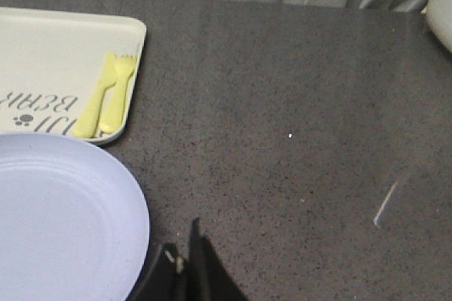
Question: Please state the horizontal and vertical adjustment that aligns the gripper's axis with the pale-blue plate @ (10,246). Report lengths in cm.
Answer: left by 14.0, down by 11.4

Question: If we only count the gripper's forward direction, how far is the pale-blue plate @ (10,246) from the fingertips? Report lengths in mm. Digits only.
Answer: 195

